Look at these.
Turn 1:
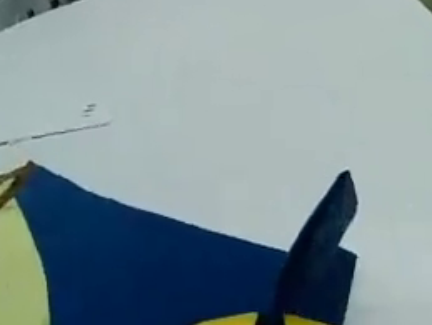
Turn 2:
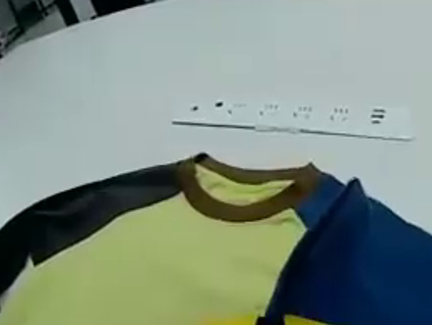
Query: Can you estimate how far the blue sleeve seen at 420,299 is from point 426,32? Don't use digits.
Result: Forty-three centimetres.
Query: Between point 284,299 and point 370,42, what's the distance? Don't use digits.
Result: Forty-six centimetres.
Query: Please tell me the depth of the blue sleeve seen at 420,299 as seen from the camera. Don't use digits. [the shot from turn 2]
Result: Nineteen centimetres.
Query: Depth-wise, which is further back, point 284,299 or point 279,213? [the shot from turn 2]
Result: Point 279,213.
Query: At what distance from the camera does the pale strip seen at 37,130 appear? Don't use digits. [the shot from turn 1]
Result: Forty-three centimetres.
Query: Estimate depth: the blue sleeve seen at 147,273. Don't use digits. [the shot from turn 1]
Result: Twenty-five centimetres.
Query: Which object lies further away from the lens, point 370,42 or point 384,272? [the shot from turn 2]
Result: Point 370,42.
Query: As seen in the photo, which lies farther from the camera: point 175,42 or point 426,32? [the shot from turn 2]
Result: Point 175,42.
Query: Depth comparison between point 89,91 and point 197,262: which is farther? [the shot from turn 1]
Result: Point 89,91.
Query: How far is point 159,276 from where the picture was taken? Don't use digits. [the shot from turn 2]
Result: Twenty-eight centimetres.
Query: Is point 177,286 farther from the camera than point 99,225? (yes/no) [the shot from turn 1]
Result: No.
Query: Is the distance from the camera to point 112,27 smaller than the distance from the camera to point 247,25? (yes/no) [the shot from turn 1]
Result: No.
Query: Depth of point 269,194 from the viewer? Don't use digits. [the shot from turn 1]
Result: Twenty-eight centimetres.
